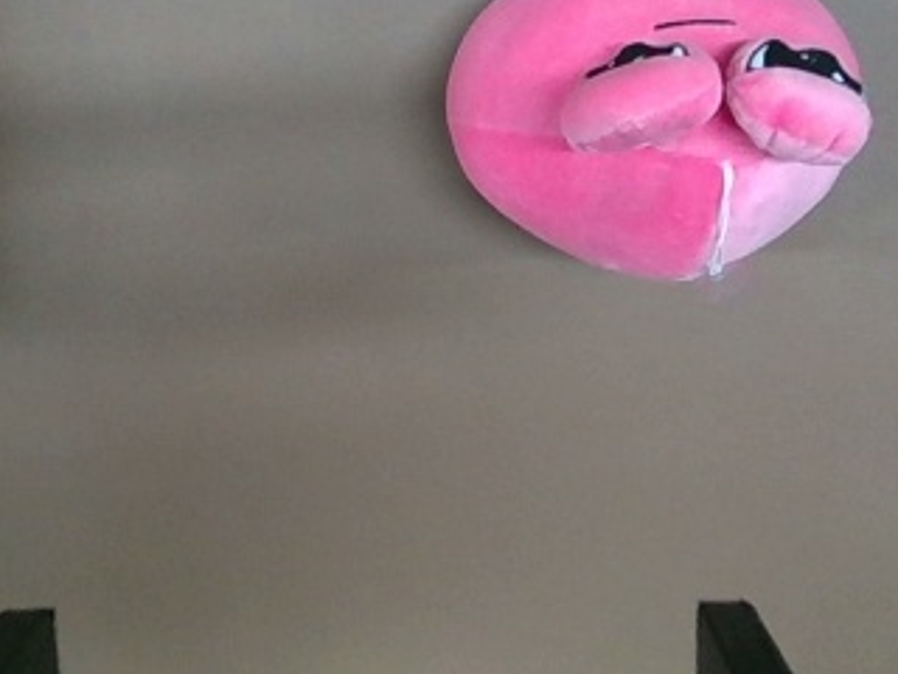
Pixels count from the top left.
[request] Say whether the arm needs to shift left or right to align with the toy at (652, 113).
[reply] Easy: right.
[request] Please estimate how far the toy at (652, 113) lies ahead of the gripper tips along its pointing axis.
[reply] 0.233 metres forward.
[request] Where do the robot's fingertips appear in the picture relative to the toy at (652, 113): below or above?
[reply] The robot's fingertips appear below the toy at (652, 113) in the picture.
